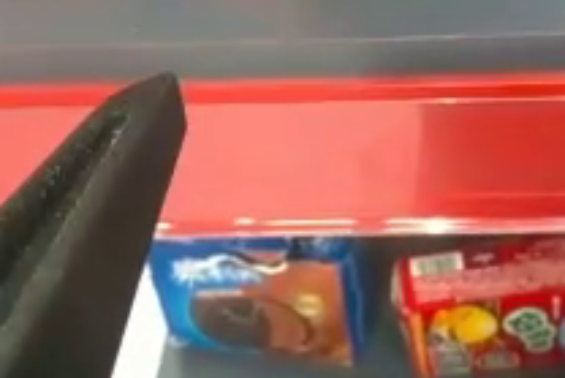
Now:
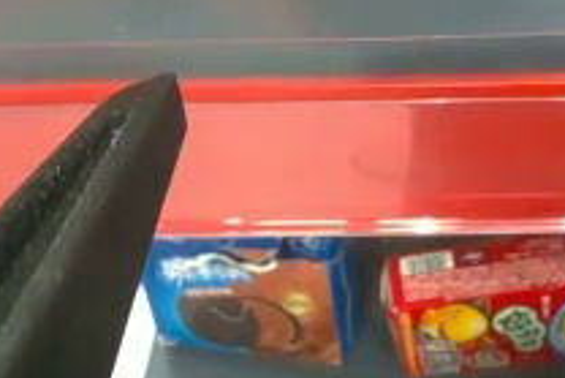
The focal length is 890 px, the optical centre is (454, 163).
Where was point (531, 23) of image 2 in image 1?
[539, 23]
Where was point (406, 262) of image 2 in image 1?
[416, 263]
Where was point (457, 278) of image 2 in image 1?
[468, 279]
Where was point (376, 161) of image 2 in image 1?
[384, 161]
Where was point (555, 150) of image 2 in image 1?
[564, 150]
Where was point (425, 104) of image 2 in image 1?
[433, 104]
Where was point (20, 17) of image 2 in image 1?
[32, 19]
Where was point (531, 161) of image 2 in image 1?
[539, 161]
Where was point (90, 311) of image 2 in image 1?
on the gripper
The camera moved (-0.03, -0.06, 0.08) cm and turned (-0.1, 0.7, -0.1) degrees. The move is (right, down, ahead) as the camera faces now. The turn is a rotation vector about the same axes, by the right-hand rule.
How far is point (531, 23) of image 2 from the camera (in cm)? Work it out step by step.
Same point in image 1: (539, 23)
Lens distortion: small
Without the rotation = (539, 23) rotated by (0.1, -0.7, 0.1) degrees = (528, 22)
Parallax in x = 528 − 531 = -3 px, too small to triangulate
Depth ≈ 21.3 cm
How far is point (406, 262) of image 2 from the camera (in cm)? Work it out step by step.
Same point in image 1: (416, 263)
Lens distortion: small
Without the rotation = (416, 263) rotated by (0.1, -0.7, 0.1) degrees = (405, 261)
Parallax in x = 405 − 406 = -1 px, too small to triangulate
Depth ≈ 53.5 cm
